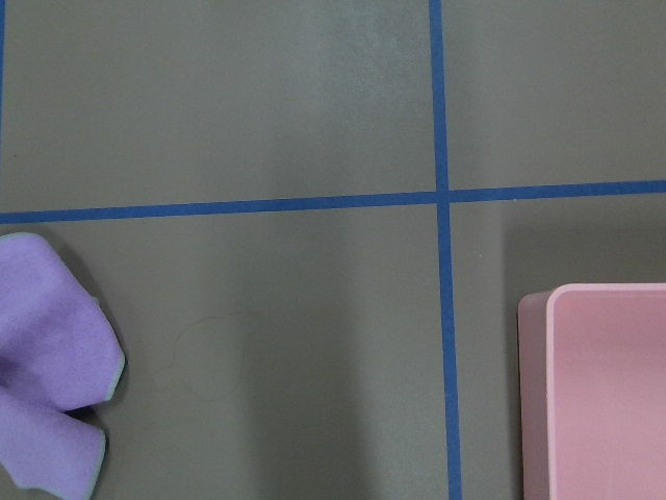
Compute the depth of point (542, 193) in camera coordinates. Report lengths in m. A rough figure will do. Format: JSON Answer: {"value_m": 0.39}
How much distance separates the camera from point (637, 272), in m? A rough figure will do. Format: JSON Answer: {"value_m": 0.37}
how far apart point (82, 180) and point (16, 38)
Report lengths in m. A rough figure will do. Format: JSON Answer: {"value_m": 0.15}
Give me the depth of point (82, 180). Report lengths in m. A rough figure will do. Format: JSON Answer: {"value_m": 0.43}
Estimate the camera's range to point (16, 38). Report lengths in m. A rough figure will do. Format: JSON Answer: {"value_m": 0.45}
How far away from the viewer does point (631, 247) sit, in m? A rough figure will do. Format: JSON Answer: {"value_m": 0.38}
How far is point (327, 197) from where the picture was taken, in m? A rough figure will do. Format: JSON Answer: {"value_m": 0.41}
